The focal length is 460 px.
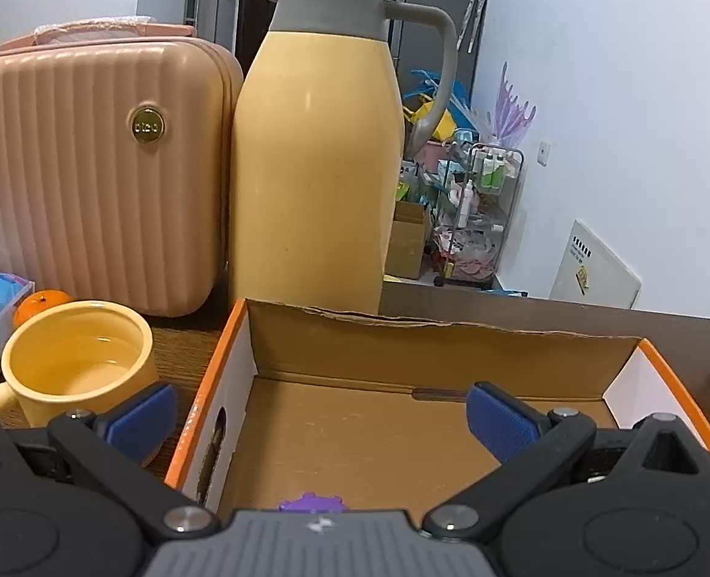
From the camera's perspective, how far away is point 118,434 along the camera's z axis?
0.096m

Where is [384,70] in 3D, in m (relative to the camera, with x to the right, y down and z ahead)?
(0.024, -0.163, 0.315)

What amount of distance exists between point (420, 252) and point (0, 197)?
1.905 metres

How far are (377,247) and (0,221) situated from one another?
0.337 metres

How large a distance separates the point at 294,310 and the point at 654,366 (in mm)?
287

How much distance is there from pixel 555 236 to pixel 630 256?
0.473 metres

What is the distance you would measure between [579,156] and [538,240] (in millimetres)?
394

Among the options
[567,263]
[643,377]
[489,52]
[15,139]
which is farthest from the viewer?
[489,52]

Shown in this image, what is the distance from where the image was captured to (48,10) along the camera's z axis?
6.105ft

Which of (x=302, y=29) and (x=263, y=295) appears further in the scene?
(x=263, y=295)

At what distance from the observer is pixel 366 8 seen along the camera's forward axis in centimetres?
28.6

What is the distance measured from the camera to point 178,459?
0.183m

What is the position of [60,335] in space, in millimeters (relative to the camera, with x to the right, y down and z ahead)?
(-192, 32, 254)

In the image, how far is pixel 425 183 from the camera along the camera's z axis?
8.143 ft

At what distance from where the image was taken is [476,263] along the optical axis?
209.3cm

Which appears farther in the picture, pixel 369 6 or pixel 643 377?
pixel 643 377

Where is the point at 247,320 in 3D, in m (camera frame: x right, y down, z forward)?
(-0.074, 0.022, 0.309)

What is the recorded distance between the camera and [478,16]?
94.97 inches

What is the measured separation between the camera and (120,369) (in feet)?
0.901

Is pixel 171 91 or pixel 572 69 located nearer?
pixel 171 91

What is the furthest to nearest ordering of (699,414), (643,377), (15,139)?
1. (643,377)
2. (15,139)
3. (699,414)

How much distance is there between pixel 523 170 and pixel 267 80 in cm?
178.3

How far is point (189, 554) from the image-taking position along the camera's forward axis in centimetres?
5.0
